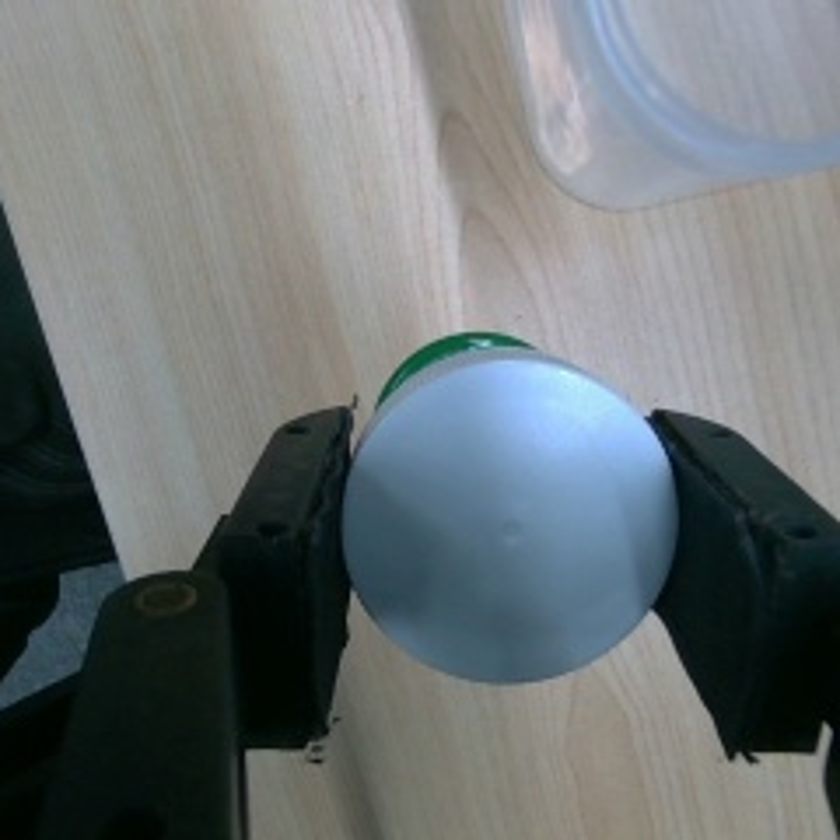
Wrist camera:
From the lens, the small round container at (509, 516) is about 8 centimeters away.
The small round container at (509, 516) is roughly 4 centimeters across.
